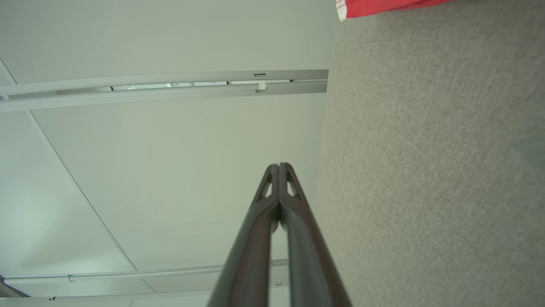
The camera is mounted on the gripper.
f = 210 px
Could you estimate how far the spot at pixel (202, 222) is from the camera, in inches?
30.0 inches

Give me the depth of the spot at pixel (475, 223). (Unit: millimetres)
129 millimetres

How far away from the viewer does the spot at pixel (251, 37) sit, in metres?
0.513 metres

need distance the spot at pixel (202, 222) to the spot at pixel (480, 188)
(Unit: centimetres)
78.1 centimetres

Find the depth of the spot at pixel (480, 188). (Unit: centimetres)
12.5 centimetres

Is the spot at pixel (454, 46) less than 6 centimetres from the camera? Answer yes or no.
no

